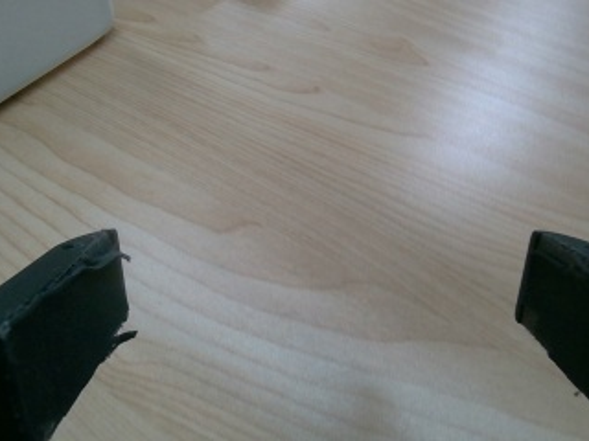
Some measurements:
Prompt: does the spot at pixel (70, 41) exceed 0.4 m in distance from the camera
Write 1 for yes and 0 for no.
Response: 0

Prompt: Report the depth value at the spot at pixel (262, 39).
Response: 0.248 m

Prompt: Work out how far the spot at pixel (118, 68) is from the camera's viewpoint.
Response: 0.221 m

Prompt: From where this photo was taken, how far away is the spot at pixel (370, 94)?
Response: 0.229 m

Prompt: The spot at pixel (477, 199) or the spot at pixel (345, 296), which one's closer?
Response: the spot at pixel (345, 296)

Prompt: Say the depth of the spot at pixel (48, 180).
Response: 0.178 m

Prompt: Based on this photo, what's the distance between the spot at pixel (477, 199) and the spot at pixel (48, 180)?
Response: 0.200 m

